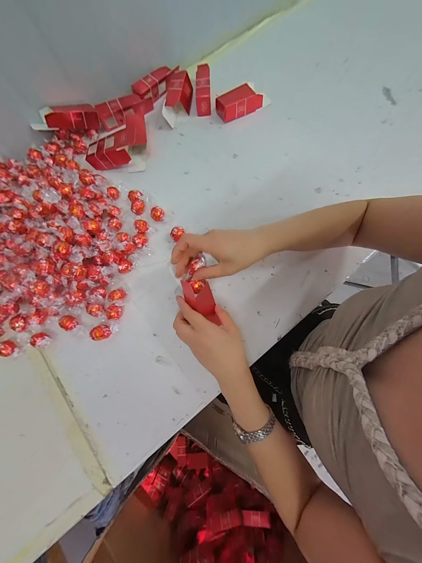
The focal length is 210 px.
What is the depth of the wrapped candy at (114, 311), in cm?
39.7
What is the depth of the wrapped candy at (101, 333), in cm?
38.8
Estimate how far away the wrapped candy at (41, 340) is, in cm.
38.7
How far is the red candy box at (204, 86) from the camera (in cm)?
53.7
